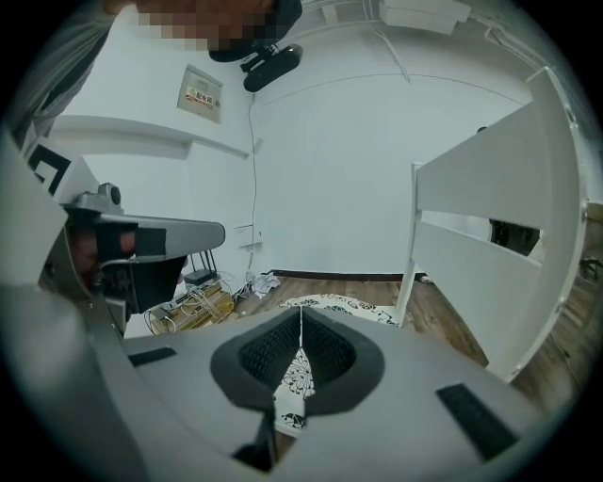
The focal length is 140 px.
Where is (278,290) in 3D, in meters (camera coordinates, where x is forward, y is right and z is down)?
(1.316, -0.234, 0.474)

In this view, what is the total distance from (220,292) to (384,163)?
1.613m

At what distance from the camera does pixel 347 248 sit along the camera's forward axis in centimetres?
129.3

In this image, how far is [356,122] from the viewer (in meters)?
0.989

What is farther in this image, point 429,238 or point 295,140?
point 295,140

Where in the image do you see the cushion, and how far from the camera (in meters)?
(339,302), 0.421 meters

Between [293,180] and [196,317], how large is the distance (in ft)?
4.384

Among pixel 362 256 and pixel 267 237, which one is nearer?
pixel 362 256

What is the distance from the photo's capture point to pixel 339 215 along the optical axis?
1.247 meters

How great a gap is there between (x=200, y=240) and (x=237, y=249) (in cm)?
125.4

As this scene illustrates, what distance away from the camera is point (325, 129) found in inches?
43.09

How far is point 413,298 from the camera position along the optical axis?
879 mm

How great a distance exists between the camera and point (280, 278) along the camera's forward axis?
1556 mm

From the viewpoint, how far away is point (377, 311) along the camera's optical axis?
0.365m

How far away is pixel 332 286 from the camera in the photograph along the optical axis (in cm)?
128.3

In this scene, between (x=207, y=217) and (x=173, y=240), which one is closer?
(x=173, y=240)

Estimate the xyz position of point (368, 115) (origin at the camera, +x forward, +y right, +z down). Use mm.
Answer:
(933, 574, -1095)

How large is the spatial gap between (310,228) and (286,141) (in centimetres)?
90.3
